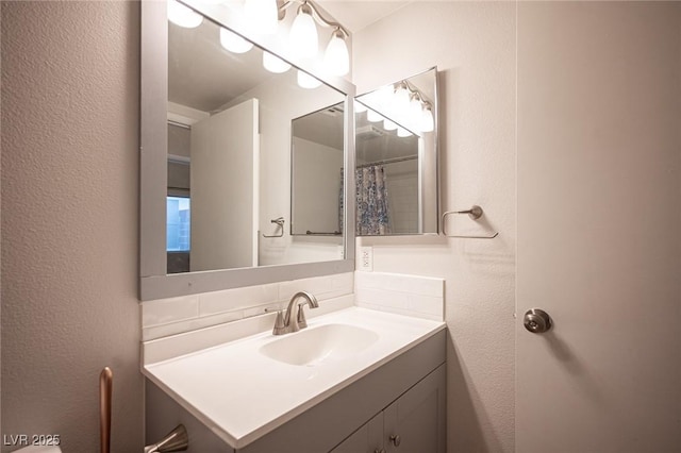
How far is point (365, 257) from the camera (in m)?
1.49
